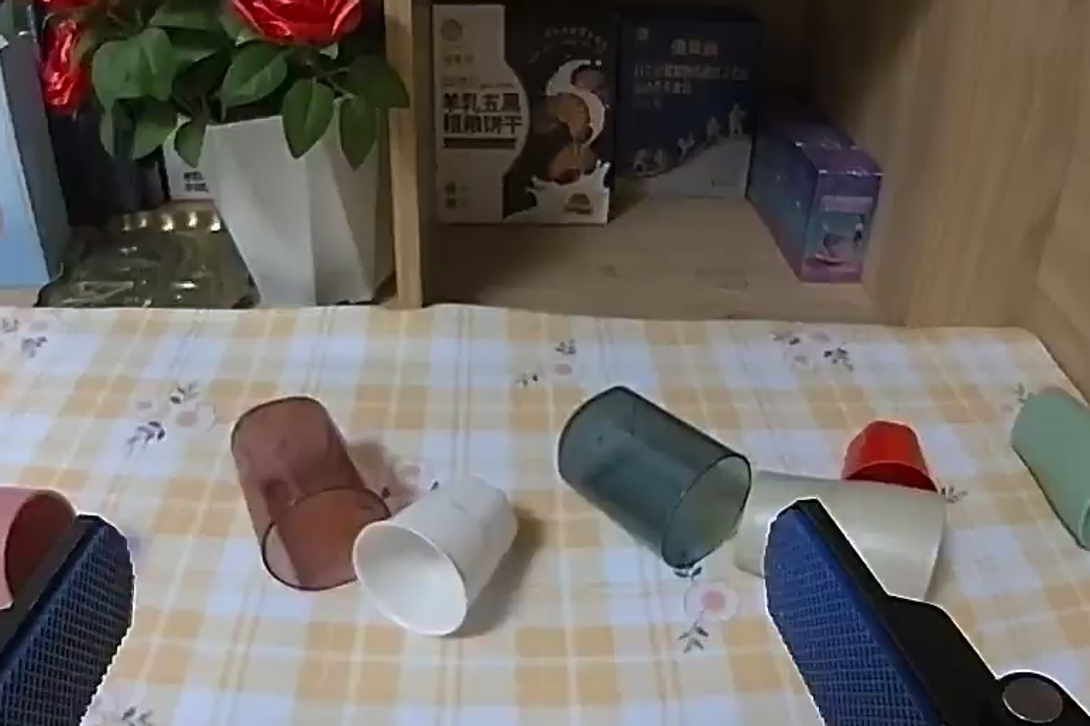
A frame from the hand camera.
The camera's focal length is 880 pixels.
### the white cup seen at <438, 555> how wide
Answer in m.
I'd put it at 0.058 metres.

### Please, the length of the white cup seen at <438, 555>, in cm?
About 8.4 centimetres.

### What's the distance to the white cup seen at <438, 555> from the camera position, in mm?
The camera is 415 millimetres from the white cup seen at <438, 555>.

